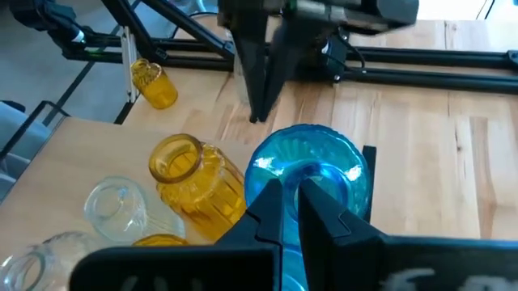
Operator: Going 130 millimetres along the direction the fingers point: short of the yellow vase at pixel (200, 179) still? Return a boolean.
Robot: False
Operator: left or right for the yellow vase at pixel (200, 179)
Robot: Confirmed: left.
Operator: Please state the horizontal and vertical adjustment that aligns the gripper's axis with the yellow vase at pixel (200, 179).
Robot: You'd move 53 millimetres to the left and 27 millimetres down.
